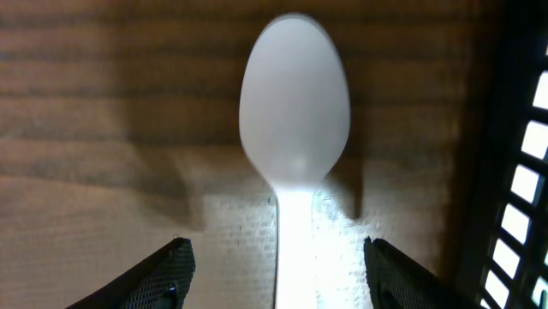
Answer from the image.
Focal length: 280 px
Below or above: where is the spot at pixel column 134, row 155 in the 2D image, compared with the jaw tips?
above
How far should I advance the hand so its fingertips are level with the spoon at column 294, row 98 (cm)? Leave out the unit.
0.9
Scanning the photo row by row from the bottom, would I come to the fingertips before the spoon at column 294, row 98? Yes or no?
yes
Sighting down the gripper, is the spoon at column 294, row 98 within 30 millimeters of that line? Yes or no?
no
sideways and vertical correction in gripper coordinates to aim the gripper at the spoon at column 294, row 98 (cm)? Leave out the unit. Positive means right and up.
[0.6, 5.1]
